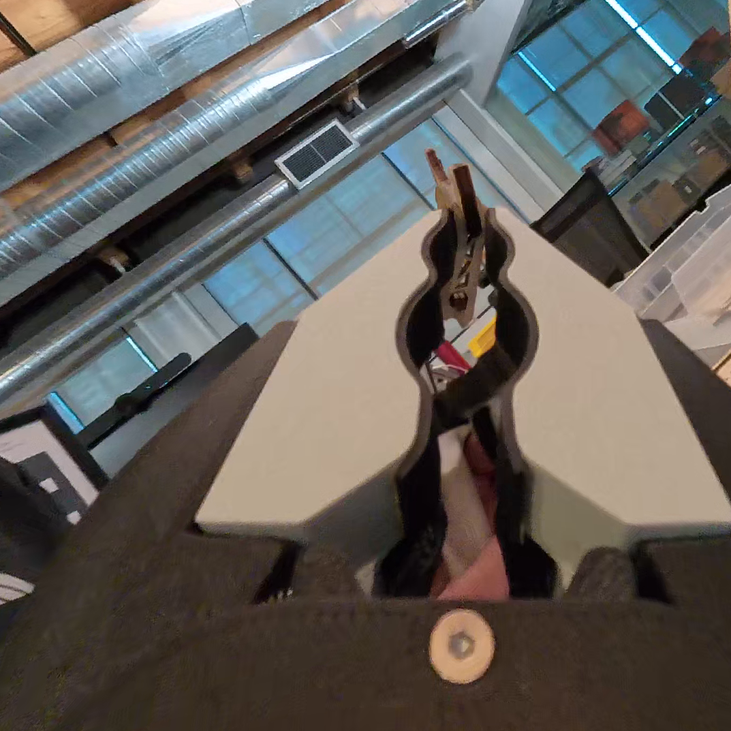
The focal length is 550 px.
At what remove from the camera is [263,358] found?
0.092m

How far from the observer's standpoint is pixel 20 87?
8.361ft

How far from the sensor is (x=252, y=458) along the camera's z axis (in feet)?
0.255

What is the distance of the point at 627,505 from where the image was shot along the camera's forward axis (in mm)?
65

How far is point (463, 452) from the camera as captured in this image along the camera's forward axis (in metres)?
0.273

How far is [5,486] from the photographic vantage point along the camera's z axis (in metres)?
0.377

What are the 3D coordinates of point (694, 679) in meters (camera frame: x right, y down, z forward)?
(0.029, 0.027, 0.048)

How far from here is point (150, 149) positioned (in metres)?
3.320

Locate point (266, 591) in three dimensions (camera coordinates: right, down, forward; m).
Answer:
(-0.009, 0.022, 0.066)

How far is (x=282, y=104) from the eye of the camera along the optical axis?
11.653ft

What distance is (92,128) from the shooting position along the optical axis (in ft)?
9.389
